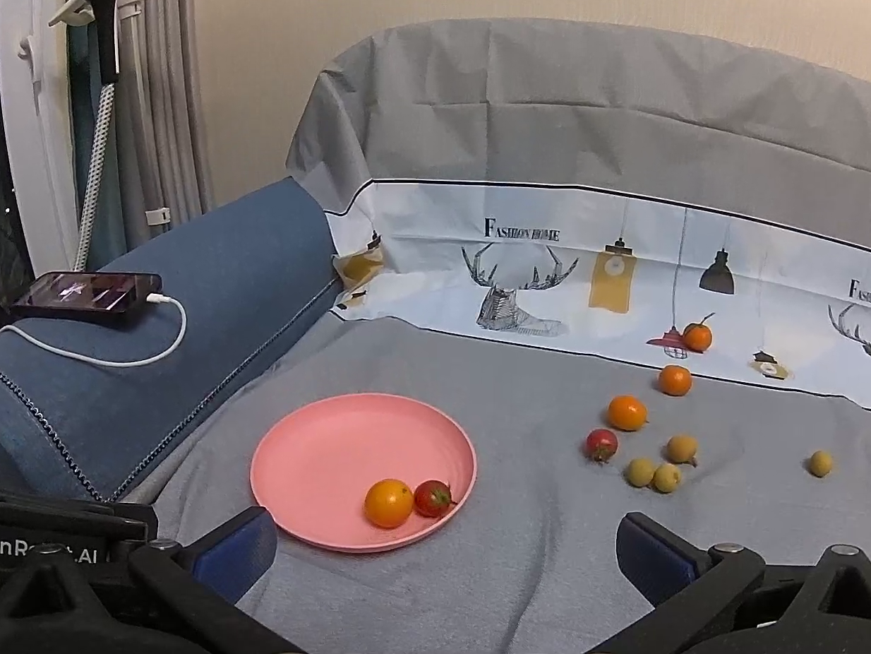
Starting above the phone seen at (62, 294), does the gripper need to move right in the image to reach the orange fruit seen at (387, 504)?
Answer: yes
Suppose the orange fruit seen at (387, 504) stays put and the phone is blown away from it. Would the phone drift to the right in the photo?
Answer: no
To crop the red tomato seen at (430, 498) out of the photo while keeping the phone, which edge should you trim from: bottom or top?
Answer: bottom
